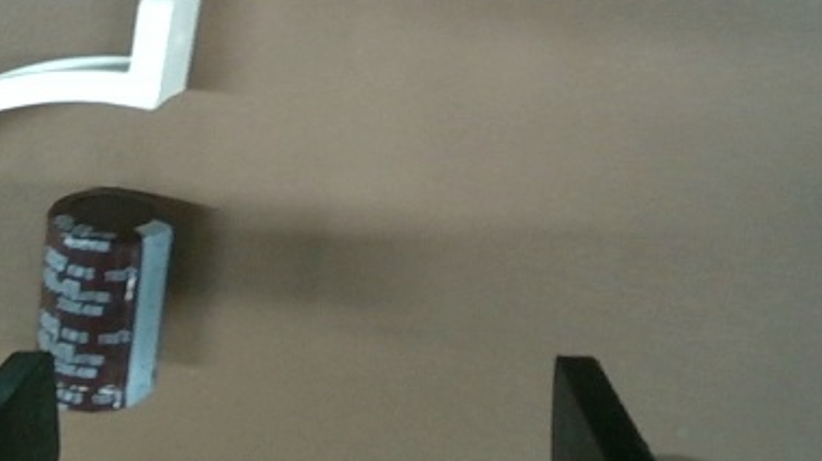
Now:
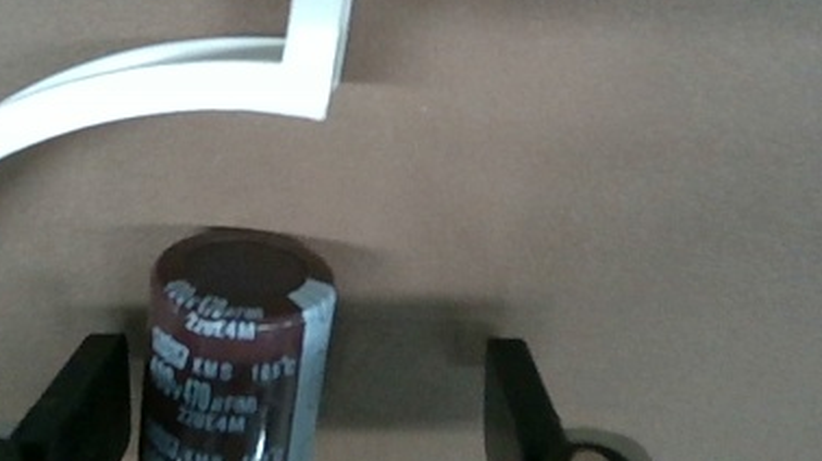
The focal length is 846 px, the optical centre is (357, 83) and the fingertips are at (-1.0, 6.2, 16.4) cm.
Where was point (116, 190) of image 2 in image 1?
[33, 157]
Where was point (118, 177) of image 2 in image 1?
[34, 148]
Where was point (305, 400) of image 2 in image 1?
[146, 299]
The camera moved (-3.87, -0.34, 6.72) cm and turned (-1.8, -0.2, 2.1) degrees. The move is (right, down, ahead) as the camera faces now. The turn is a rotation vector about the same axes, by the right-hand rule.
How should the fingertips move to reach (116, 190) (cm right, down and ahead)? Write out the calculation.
Same point in image 1: (33, 157)
Lens distortion: small
Without the rotation = (33, 157) rotated by (1.8, 0.2, -2.1) degrees = (40, 142)
Parallax in x = 40 - 116 = -76 px
Pixels from centre = 40 - 357 = -317 px
Depth = (focal length * move right - pixels from centre * move ahead) / parallax = (846 * (-3.87) - (-317) * 6.72) / (-76) = (-3274.02 - (-2130.24)) / (-76) = -1143.78 / (-76) = 15.0 cm
Right of the camera = (x - centre x) * depth / focal length = (116 - 357) * 15.0 / 846 = -4.3 cm
Down from the camera = (y - centre y) * depth / focal length = (190 - 83) * 15.0 / 846 = 1.9 cm
Offset = (right, down, depth) - fingertips = (-4.3, 1.9, 15.0) - (-1.0, 6.2, 16.4) = (-3.3, -4.3, -1.4) cm
Between the fingers? no
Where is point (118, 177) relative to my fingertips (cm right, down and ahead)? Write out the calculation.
Same point in image 1: (34, 148)
Lens distortion: small
Without the rotation = (34, 148) rotated by (1.8, 0.2, -2.1) degrees = (40, 133)
Parallax in x = 40 - 118 = -78 px
Pixels from centre = 40 - 357 = -317 px
Depth = (focal length * move right - pixels from centre * move ahead) / parallax = (846 * (-3.87) - (-317) * 6.72) / (-78) = (-3274.02 - (-2130.24)) / (-78) = -1143.78 / (-78) = 14.7 cm
Right of the camera = (x - centre x) * depth / focal length = (118 - 357) * 14.7 / 846 = -4.2 cm
Down from the camera = (y - centre y) * depth / focal length = (177 - 83) * 14.7 / 846 = 1.6 cm
Offset = (right, down, depth) - fingertips = (-4.2, 1.6, 14.7) - (-1.0, 6.2, 16.4) = (-3.2, -4.6, -1.7) cm
Between the fingers? no
